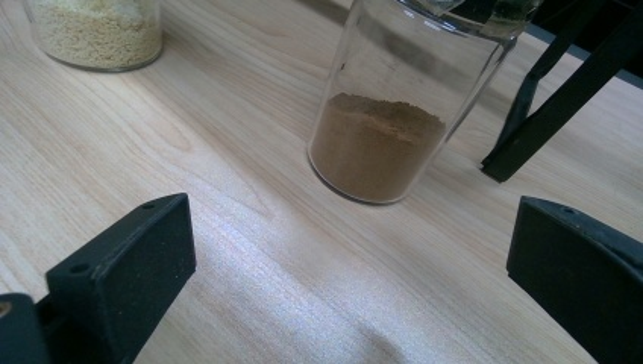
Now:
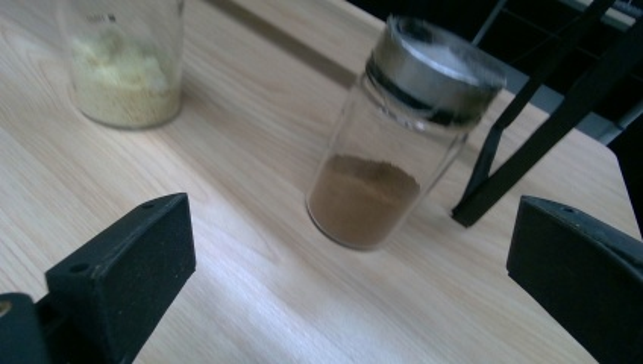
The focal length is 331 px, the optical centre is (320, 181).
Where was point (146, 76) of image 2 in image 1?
[112, 3]
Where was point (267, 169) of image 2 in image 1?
[262, 115]
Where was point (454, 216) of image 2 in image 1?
[484, 168]
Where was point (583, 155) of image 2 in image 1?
[633, 107]
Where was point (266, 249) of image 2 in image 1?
[257, 203]
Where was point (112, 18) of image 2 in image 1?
out of view
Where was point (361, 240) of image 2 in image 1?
[373, 192]
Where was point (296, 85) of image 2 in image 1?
[299, 30]
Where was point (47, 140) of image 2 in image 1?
[0, 81]
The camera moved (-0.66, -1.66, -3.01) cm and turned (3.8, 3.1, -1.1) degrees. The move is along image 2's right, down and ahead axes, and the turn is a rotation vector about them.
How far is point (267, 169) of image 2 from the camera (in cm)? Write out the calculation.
Match in image 1: (262, 115)
Lens distortion: small
Corrected for the turn = (262, 115) rotated by (-3.8, -3.1, 1.1) degrees = (245, 136)
Parallax in y = 136 - 169 = -33 px
Pixels from centre = 136 - 181 = -45 px
Depth = (focal length * move down - pixels from centre * move ahead) / parallax = (331 * (-1.66) - (-45) * (-3.01)) / (-33) = (-549.46 - 135.45) / (-33) = -684.91 / (-33) = 20.8 cm
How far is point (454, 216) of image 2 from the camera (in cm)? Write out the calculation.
Match in image 1: (484, 168)
Lens distortion: small
Corrected for the turn = (484, 168) rotated by (-3.8, -3.1, 1.1) degrees = (462, 193)
Parallax in y = 193 - 216 = -23 px
Pixels from centre = 193 - 181 = 12 px
Depth = (focal length * move down - pixels from centre * move ahead) / parallax = (331 * (-1.66) - 12 * (-3.01)) / (-23) = (-549.46 - (-36.12)) / (-23) = -513.34 / (-23) = 22.3 cm
